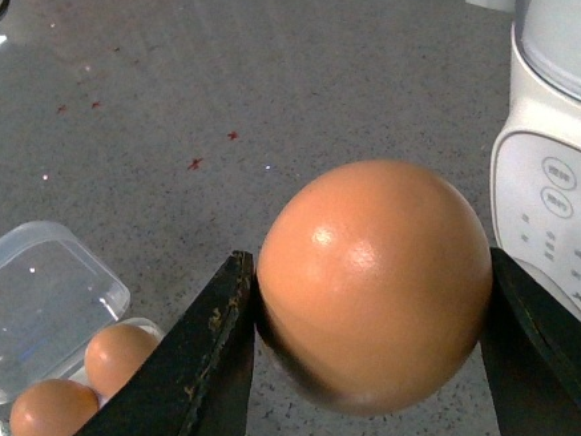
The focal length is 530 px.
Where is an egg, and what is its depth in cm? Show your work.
Location: (374, 262)
Edge pixels: (374, 160), (374, 414)
Span in the image = 414 - 160 = 254 px
True span ~ 4.2 cm
Depth = focal length * true span / span in the image = 530 * 4.2 / 254 = 8.8 cm
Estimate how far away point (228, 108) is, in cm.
54.8
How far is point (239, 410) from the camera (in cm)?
8.4
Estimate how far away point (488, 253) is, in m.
0.091
